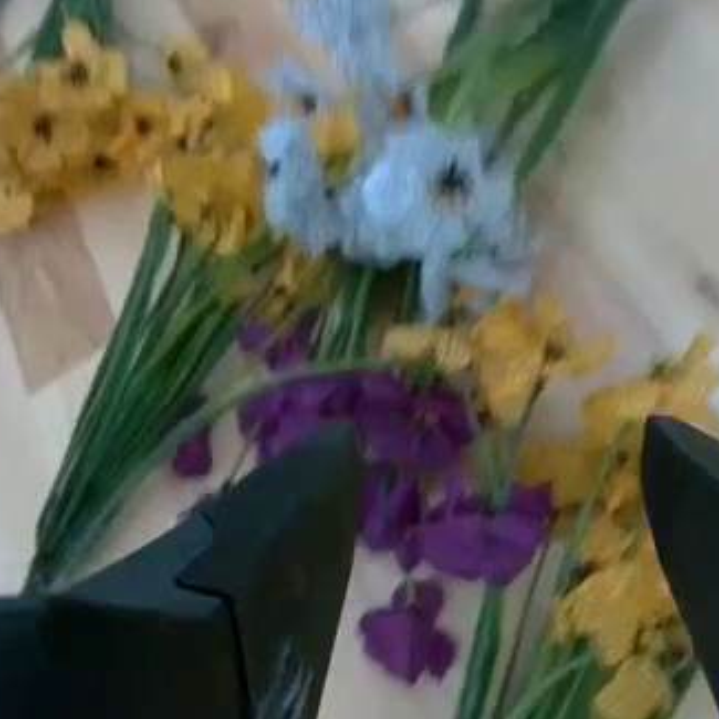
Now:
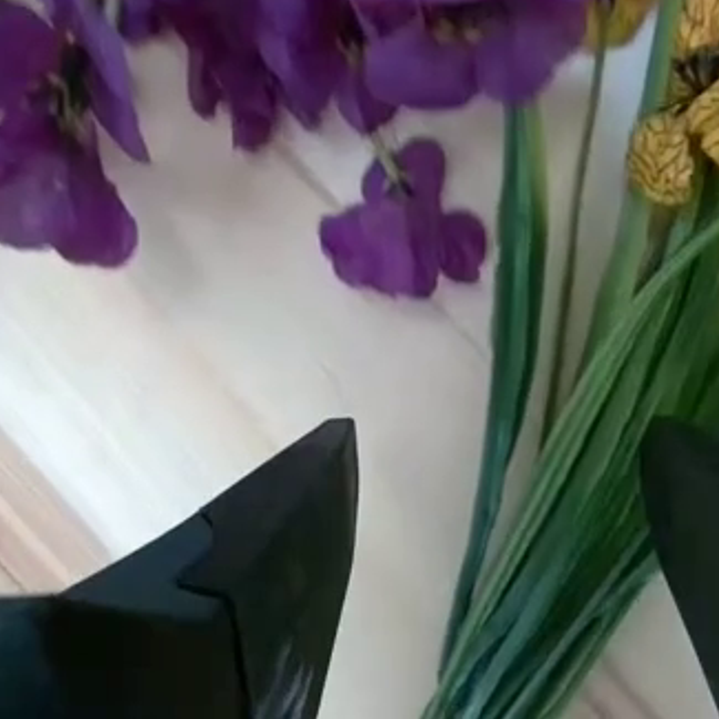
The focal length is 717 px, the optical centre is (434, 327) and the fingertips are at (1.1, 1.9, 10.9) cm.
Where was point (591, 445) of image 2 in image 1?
out of view
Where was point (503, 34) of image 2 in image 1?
[493, 552]
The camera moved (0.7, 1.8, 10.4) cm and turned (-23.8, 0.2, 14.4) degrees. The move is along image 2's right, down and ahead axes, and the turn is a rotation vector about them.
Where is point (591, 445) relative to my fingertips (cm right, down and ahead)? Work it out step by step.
Match in image 1: out of view, so can't triangulate
Estimated depth ≈ 11.6 cm
Right of the camera = (x − centre x) × depth ÷ focal length = (591 − 434) × 11.6 ÷ 717 = 2.5 cm
Down from the camera = (y − centre y) × depth ÷ focal length = (445 − 327) × 11.6 ÷ 717 = 1.9 cm
Offset = (right, down, depth) − fingertips = (2.5, 1.9, 11.6) − (1.1, 1.9, 10.9) = (1.4, 0.0, 0.7) cm
Between the fingers? maybe
